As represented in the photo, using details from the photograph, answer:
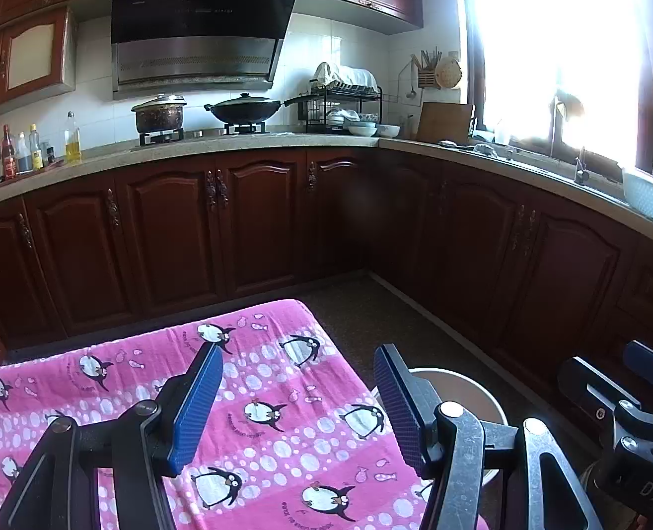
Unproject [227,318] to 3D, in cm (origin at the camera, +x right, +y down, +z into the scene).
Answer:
(-14.9, 8.2, 44.3)

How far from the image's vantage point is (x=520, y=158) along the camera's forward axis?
1289mm

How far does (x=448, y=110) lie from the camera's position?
1596 millimetres

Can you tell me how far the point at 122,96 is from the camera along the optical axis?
115.1 centimetres

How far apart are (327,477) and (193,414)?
10.55 inches

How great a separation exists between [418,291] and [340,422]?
3.888ft

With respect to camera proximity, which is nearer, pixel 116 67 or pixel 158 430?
pixel 158 430

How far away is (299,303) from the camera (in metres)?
0.505

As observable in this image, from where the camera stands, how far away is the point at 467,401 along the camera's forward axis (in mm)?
505

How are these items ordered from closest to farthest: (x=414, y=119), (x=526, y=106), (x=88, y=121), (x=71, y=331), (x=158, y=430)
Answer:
(x=158, y=430), (x=71, y=331), (x=88, y=121), (x=526, y=106), (x=414, y=119)

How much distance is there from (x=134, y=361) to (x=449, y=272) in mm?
1205

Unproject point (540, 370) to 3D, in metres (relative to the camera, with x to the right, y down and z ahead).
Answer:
(0.809, 0.377, 0.884)

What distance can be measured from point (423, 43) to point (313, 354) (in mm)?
2079

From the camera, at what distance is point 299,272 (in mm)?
1529

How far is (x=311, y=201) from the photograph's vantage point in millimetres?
1396

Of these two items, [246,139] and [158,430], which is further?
[246,139]

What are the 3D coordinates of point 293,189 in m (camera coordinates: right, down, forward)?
(-0.143, -0.336, 1.322)

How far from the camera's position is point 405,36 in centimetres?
166.8

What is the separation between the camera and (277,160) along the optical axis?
1.227m

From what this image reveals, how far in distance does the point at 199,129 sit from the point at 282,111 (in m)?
0.560

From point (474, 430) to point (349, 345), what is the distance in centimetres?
124.4

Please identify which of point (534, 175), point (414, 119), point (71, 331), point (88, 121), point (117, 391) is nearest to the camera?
point (117, 391)
